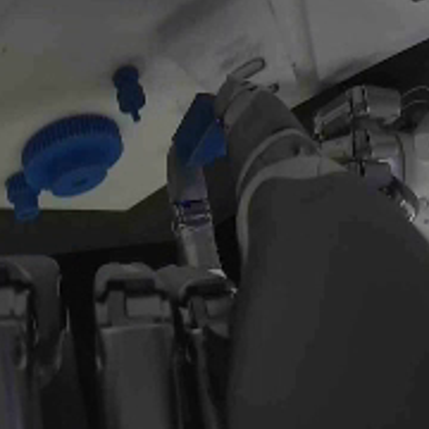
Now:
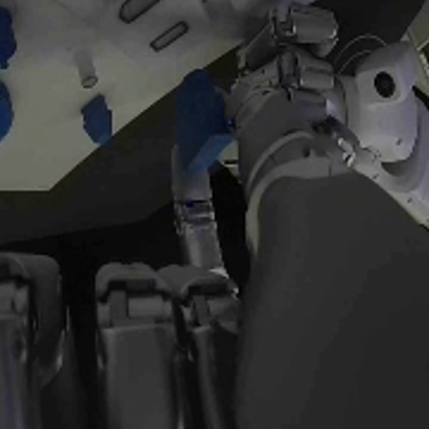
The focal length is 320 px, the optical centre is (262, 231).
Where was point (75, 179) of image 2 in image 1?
[149, 203]
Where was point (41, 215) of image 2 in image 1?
[111, 231]
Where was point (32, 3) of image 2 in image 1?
[158, 65]
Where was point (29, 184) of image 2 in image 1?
[111, 206]
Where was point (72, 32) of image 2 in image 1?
[185, 88]
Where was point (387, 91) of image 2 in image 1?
out of view
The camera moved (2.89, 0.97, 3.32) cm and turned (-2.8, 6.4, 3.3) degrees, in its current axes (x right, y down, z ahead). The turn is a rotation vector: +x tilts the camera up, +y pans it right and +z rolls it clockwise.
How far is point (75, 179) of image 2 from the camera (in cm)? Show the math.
Same point in image 1: (149, 203)
Lens distortion: too large to triangulate
Estimated depth ≈ 31.2 cm
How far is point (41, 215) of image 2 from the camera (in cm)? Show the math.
Same point in image 1: (111, 231)
Lens distortion: too large to triangulate
Estimated depth ≈ 34.1 cm
